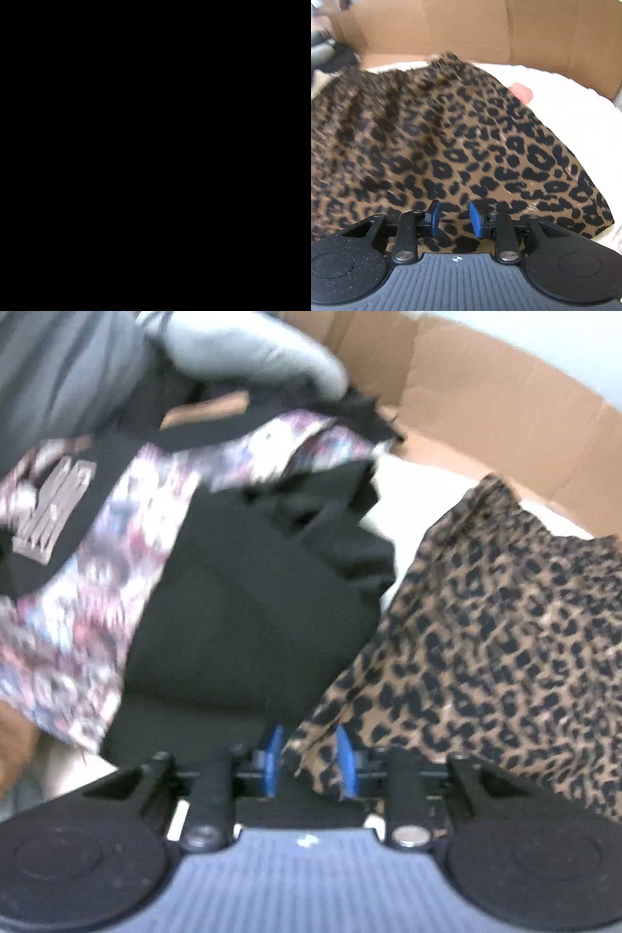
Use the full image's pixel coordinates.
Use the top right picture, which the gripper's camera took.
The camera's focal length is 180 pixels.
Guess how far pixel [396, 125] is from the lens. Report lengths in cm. 24.1
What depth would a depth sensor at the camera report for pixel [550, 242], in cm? 6.1
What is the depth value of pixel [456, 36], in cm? 32.9
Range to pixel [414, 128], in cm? 23.0
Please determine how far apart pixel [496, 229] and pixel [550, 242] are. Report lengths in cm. 2.7
